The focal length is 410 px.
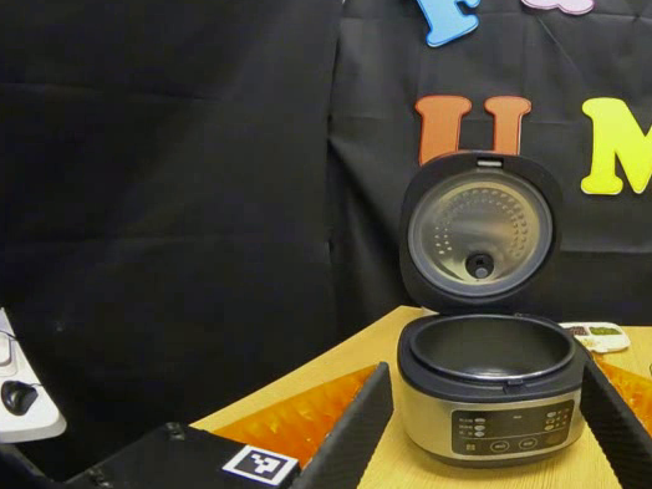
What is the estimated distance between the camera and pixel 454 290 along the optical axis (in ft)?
1.689

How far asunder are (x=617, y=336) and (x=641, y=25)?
37.85 inches

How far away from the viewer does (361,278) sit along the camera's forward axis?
117.1 cm

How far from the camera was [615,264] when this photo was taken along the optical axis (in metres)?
0.797

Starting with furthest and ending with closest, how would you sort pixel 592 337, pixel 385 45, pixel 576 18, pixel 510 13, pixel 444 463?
pixel 385 45 → pixel 510 13 → pixel 576 18 → pixel 592 337 → pixel 444 463

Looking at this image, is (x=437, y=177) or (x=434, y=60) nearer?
(x=437, y=177)

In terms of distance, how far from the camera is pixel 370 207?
1.115m

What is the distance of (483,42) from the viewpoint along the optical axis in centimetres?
91.4

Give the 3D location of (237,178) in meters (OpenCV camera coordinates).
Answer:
(-0.231, -0.172, 0.966)

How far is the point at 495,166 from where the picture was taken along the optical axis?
17.09 inches

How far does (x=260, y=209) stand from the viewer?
1026 millimetres

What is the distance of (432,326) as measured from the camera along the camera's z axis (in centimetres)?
47.9

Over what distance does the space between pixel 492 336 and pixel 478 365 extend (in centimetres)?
5.0

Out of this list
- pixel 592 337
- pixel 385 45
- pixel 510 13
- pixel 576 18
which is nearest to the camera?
pixel 592 337

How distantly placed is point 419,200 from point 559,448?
383 millimetres

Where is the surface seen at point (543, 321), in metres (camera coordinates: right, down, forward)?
(0.275, 0.124, 0.457)

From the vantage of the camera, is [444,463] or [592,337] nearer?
[444,463]

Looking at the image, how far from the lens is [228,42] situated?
85.4 cm

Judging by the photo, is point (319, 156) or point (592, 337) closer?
point (592, 337)

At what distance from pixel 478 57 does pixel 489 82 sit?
0.096 m

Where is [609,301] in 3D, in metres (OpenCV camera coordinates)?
(0.699, 0.192, 0.813)

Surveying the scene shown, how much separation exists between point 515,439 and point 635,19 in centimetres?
118.0

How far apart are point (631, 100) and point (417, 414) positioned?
0.997 m
